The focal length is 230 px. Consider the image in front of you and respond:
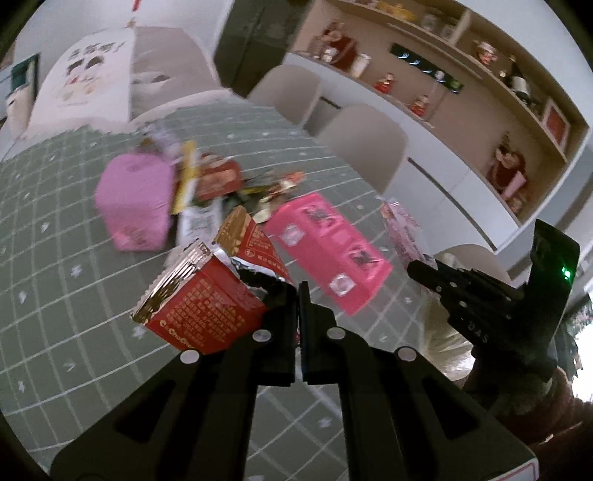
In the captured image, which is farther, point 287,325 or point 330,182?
point 330,182

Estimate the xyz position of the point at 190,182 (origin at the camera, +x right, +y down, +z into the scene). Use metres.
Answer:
(-0.111, -0.056, 0.219)

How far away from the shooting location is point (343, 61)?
3.767 feet

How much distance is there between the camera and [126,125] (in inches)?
13.37

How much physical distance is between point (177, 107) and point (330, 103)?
3.043 feet

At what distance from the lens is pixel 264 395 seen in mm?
184

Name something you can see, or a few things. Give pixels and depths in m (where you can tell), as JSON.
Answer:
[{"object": "torn red foil snack wrapper", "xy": [208, 300], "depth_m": 0.081}, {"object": "green checked tablecloth", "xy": [56, 229]}]

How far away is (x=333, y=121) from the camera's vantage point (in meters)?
0.925

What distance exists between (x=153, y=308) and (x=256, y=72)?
1.717 meters

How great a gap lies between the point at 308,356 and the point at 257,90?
132.3 cm

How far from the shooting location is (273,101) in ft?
3.449

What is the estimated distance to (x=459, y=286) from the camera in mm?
154

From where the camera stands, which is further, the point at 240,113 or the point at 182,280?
the point at 240,113

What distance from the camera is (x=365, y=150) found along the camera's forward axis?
36.25 inches

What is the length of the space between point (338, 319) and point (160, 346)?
0.211 metres

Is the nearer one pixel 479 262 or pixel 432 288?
pixel 432 288

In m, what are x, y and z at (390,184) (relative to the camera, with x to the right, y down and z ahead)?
(0.415, -0.227, 0.914)

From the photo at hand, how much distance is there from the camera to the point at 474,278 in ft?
0.558
